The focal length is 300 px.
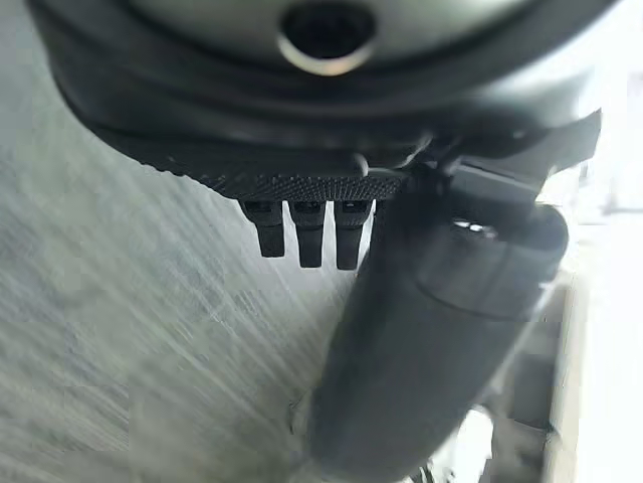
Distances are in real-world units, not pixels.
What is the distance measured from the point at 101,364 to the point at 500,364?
2.443ft

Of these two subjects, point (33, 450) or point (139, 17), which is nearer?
point (139, 17)

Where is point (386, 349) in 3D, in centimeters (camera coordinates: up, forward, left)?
(-2.1, 6.8, -1.1)

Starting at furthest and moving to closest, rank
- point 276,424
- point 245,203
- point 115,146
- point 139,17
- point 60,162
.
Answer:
point 276,424 > point 60,162 > point 245,203 > point 115,146 > point 139,17

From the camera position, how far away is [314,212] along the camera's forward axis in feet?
0.456

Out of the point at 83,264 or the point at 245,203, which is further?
the point at 83,264

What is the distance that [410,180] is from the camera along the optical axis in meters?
0.061

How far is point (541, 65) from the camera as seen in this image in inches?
1.68

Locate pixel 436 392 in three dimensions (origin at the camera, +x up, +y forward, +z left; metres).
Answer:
(-0.032, 0.069, -0.023)

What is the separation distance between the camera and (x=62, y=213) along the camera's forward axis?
1.668ft

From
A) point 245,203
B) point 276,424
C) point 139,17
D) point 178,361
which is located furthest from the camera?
point 276,424

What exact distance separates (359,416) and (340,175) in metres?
0.059

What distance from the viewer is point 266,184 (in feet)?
0.255

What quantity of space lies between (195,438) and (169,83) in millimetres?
949

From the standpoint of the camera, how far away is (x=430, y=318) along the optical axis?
0.205 feet

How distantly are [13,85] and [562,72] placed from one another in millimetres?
676

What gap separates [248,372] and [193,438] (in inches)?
7.81

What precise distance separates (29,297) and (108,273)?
114mm

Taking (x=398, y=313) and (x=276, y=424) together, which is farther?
(x=276, y=424)

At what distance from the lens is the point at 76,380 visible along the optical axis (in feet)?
1.844

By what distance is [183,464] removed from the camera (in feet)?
2.502

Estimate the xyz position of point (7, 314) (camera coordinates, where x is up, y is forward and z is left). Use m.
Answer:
(-0.097, 0.475, 0.524)

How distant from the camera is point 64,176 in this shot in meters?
0.502
